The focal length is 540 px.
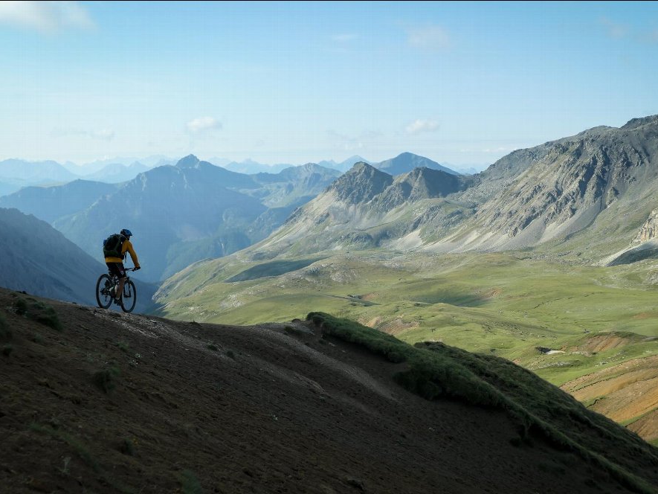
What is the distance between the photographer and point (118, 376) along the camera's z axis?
2070cm

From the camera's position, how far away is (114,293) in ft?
92.7

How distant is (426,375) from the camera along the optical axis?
142 ft

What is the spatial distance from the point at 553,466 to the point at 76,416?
32.9 metres

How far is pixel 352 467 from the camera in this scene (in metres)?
24.5

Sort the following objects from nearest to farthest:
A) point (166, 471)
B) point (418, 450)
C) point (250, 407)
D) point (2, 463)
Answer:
point (2, 463) < point (166, 471) < point (250, 407) < point (418, 450)

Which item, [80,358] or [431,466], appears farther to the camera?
[431,466]

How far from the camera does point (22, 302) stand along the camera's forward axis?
22400 mm

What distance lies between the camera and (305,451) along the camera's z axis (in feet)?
78.7

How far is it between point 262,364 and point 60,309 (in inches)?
500

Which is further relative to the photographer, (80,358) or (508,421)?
(508,421)

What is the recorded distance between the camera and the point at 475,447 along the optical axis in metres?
36.5

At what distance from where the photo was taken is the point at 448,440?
36.0 metres

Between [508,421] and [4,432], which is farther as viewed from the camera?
[508,421]

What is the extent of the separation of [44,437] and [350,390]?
82.5 ft

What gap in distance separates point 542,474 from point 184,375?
25.3 metres

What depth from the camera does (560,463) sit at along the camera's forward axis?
126ft

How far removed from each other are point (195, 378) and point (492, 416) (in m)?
25.4

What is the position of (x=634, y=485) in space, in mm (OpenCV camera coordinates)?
(22110, 17251, 38668)

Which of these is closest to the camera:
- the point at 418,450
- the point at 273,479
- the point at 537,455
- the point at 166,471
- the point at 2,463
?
the point at 2,463

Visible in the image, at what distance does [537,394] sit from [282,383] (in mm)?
30380

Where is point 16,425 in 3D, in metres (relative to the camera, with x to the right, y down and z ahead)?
(-8.03, 4.61, 14.32)

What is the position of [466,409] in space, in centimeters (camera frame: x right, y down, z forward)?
(1064, 1256, 4172)
